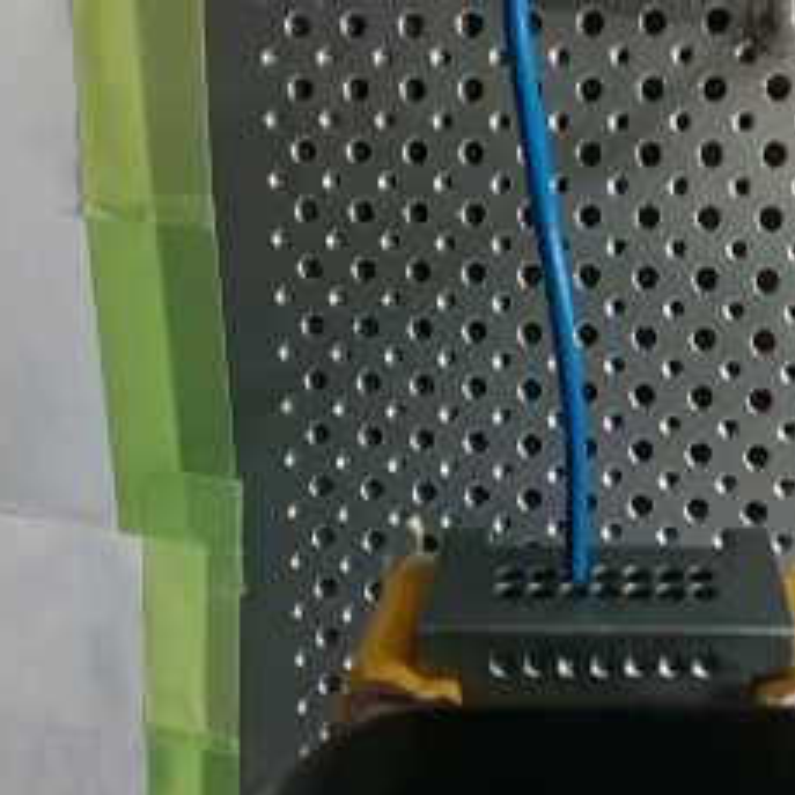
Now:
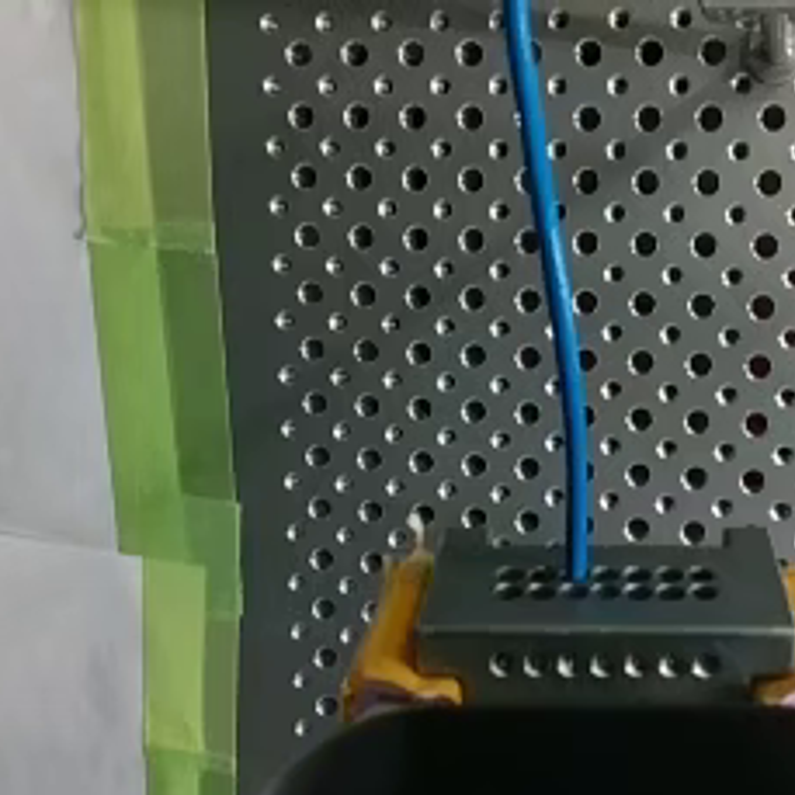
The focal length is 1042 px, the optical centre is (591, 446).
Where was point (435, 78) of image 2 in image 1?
[436, 49]
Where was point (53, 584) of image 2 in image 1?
[53, 564]
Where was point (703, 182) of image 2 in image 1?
[706, 153]
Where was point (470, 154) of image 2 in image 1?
[471, 126]
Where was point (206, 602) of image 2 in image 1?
[207, 581]
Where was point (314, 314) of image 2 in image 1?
[314, 289]
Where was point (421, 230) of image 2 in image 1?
[422, 204]
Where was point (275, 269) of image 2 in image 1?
[275, 244]
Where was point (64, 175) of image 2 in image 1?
[61, 150]
